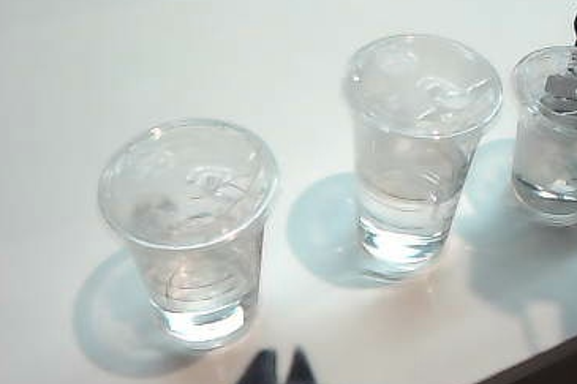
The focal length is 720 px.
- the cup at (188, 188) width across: 8.4 cm
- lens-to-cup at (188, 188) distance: 38.8 cm
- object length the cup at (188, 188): 13.3 cm
